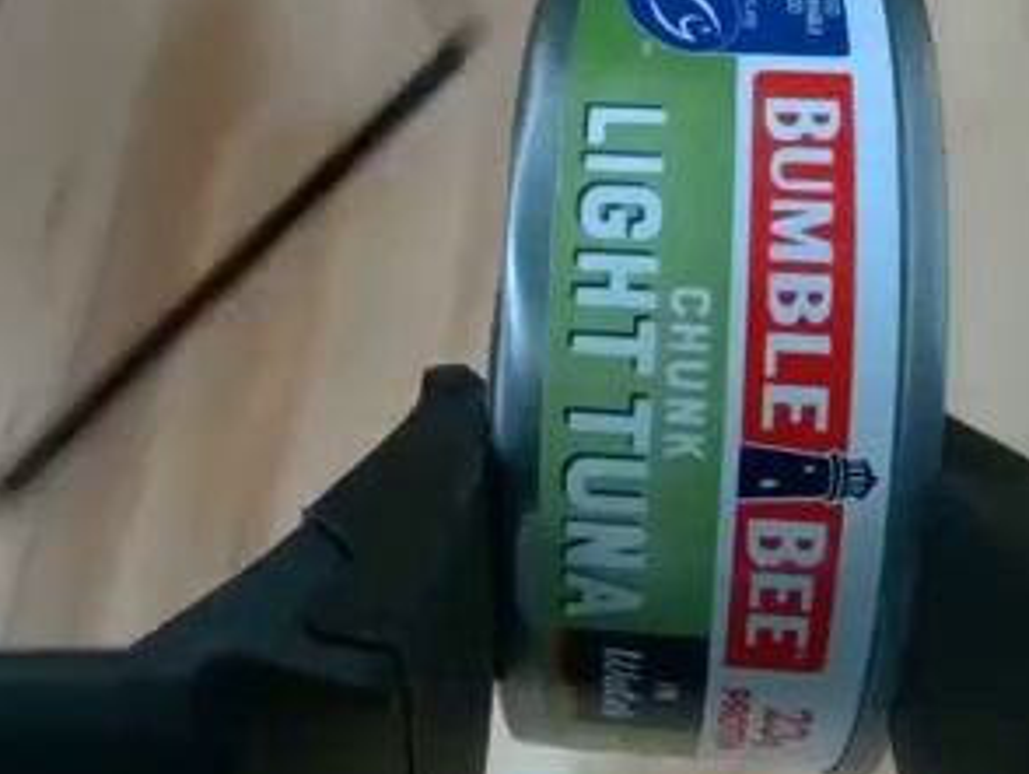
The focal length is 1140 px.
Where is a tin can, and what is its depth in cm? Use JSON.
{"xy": [715, 383], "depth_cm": 8.0}
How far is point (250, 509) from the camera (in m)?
0.31
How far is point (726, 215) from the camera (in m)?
0.08
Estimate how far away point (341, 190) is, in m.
0.35
